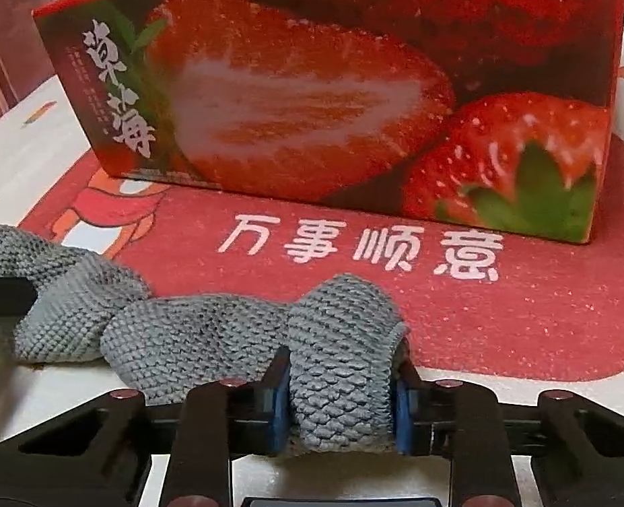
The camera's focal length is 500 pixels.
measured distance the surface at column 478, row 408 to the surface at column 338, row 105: 15.0 cm.
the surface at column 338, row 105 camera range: 20.3 cm.
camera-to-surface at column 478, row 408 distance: 8.4 cm.
